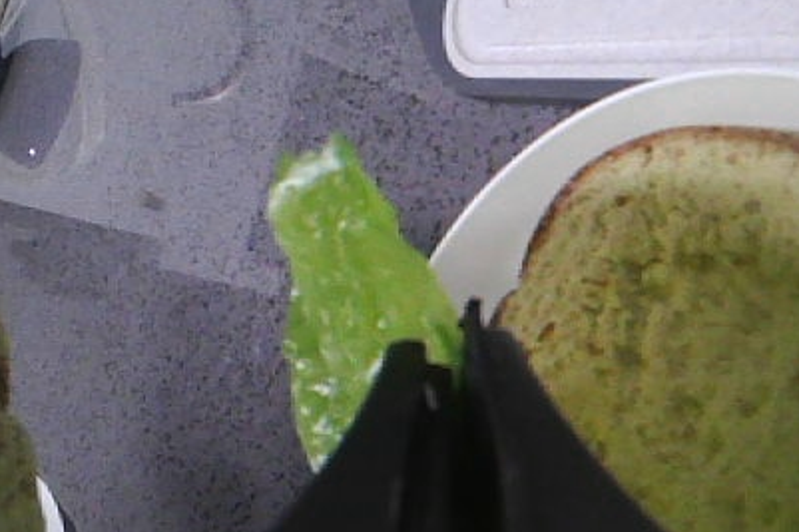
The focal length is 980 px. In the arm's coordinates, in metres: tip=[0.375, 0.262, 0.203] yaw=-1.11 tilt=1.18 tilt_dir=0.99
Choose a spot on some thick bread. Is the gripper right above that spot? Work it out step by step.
Thick bread: at (798, 345)
Going straight down, the gripper lands at: (773, 487)
Offset right in the image ≈ 0.009 m
Offset up in the image ≈ 0.019 m
Image right, in the arm's axes = (cos(yaw), sin(yaw)) = (cos(-1.11), sin(-1.11)) = (0.445, -0.896)
Image up, in the arm's axes = (-sin(yaw), cos(yaw)) = (0.896, 0.445)
Move = offset right * image right + offset up * image up = 0.009 * (0.445, -0.896) + 0.019 * (0.896, 0.445) = (0.021, 0.000) m
Target = tip + move = (0.375, 0.262) + (0.021, 0.000) = (0.396, 0.262) m
Length of the move = sqrt(0.021^2 + 0.000^2) = 0.021 m
Lined up (within 0.02 m)? 0.021 >= 0.02, so no
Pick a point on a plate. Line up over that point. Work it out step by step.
Plate: at (479, 252)
Going straight down, the gripper lands at: (773, 487)
Offset right in the image ≈ -0.076 m
Offset up in the image ≈ 0.071 m
Image right, in the arm's axes = (cos(yaw), sin(yaw)) = (cos(-1.11), sin(-1.11)) = (0.445, -0.896)
Image up, in the arm's axes = (-sin(yaw), cos(yaw)) = (0.896, 0.445)
Move = offset right * image right + offset up * image up = -0.076 * (0.445, -0.896) + 0.071 * (0.896, 0.445) = (0.030, 0.100) m
Target = tip + move = (0.375, 0.262) + (0.030, 0.100) = (0.405, 0.362) m
Length of the move = sqrt(0.030^2 + 0.100^2) = 0.104 m
Lined up before the move (within 0.02 m)? 0.104 >= 0.02, so no
